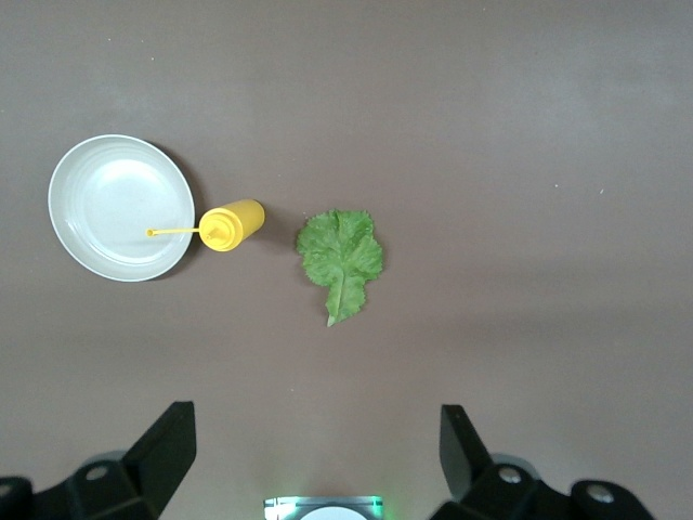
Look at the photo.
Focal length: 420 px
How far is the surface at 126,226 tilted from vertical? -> 88 deg
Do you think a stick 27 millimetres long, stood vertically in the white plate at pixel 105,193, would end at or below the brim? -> no
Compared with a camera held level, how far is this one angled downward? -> 78 deg
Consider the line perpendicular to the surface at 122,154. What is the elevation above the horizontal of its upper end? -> 70 deg
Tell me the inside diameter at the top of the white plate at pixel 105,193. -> 183 millimetres
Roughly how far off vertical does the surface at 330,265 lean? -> 82 deg
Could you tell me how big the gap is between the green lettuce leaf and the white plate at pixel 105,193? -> 144 millimetres
